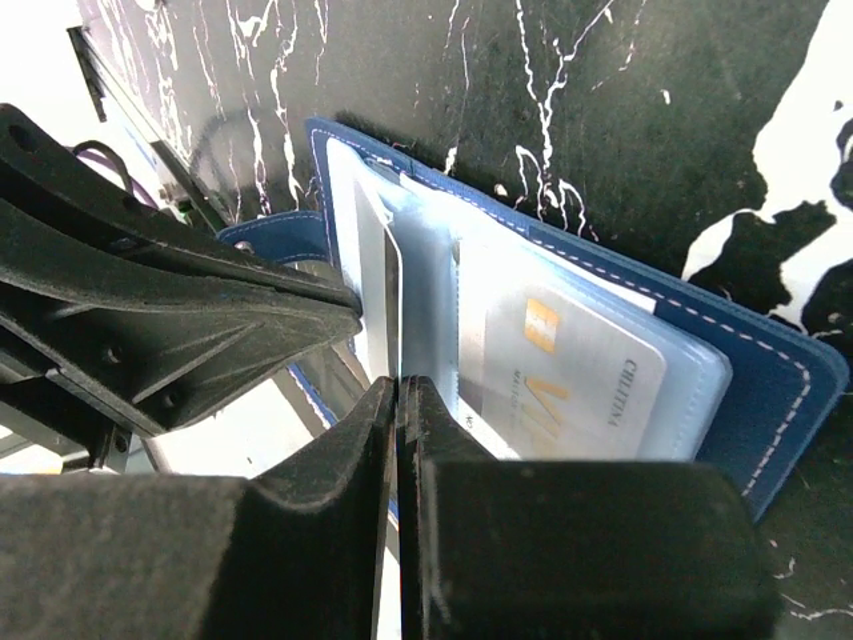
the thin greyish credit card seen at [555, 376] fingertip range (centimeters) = 5
